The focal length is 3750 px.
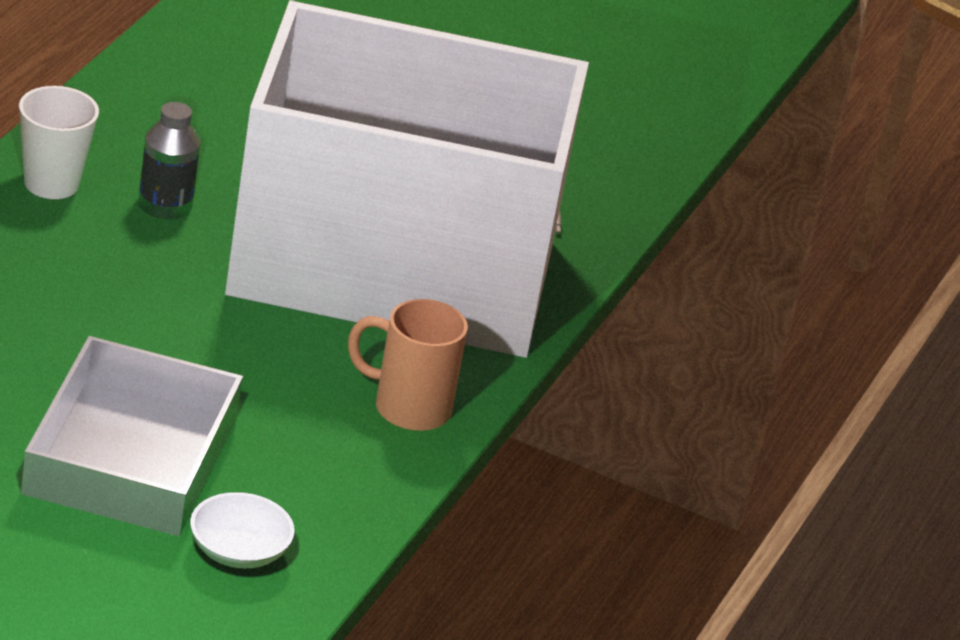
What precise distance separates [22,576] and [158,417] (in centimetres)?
26.3

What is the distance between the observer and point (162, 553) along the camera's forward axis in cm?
333.2

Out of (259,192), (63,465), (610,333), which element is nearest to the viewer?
(63,465)

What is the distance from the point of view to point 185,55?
13.084 feet

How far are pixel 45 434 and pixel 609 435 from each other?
151.3cm

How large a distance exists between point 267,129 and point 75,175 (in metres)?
0.283

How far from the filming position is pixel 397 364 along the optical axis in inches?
137.59

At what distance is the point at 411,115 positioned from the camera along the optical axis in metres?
3.733

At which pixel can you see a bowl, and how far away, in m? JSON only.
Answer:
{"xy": [241, 529], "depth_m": 3.368}

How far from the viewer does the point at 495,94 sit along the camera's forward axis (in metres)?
3.705

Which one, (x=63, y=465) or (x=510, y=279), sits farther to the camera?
(x=510, y=279)

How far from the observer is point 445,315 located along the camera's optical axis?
3530mm

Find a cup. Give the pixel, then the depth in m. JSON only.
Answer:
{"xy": [56, 139], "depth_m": 3.687}

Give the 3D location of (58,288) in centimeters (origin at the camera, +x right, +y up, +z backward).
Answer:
(-40.7, 3.0, -362.3)

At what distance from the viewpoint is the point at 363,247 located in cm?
360.0

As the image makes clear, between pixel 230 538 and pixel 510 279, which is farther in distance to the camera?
pixel 510 279

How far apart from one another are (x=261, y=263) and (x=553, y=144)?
32.4 cm

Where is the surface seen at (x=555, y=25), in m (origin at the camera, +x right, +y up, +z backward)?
(0.083, 0.326, -4.149)

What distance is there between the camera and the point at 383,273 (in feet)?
11.858
